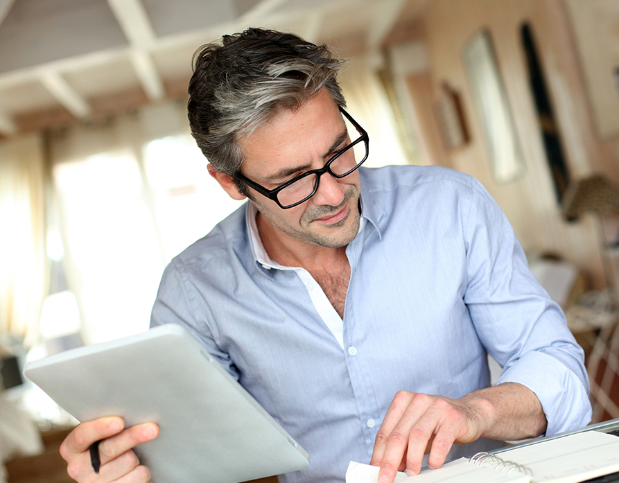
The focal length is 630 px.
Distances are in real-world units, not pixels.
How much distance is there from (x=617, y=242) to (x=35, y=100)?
5.23m

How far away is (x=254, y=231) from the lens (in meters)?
1.34

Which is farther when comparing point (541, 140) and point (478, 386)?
point (541, 140)

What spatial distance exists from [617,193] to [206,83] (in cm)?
257

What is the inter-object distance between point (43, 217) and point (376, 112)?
375 centimetres

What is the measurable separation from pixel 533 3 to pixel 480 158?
175 centimetres

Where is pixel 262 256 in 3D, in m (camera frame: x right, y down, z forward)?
(-0.09, 0.03, 1.26)

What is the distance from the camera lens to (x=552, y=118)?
12.1 ft

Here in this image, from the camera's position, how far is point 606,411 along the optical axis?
11.3ft

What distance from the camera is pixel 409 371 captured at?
1.19 m

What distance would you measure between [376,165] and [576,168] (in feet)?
10.3

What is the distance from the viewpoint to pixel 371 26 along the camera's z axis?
242 inches

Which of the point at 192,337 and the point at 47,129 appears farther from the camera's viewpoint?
the point at 47,129

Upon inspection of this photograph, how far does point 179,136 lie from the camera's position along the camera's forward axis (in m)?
6.77

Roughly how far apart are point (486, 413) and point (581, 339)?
2.97 m

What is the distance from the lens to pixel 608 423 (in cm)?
86

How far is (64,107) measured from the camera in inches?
252

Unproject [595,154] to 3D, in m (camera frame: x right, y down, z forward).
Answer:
(1.61, -0.49, 3.52)

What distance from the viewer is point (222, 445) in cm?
85

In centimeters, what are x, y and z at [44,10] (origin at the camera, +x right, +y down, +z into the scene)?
(-156, -136, 366)

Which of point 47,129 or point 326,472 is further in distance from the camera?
point 47,129

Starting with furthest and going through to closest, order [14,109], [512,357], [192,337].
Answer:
[14,109] > [512,357] > [192,337]

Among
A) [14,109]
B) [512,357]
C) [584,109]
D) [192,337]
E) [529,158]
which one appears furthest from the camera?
[14,109]
